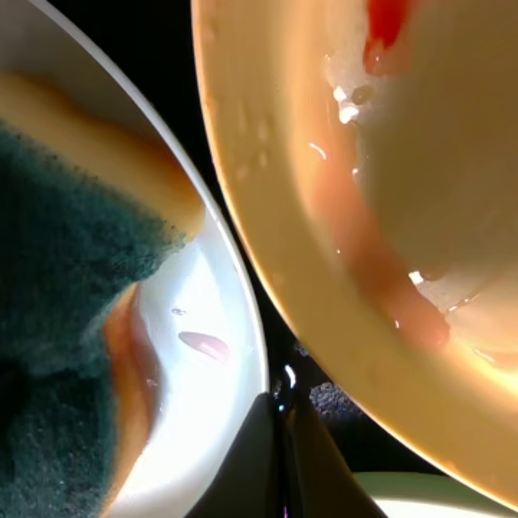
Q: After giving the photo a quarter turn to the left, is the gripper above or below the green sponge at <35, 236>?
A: Above.
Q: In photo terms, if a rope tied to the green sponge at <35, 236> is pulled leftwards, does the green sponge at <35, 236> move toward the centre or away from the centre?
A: Away from the centre.
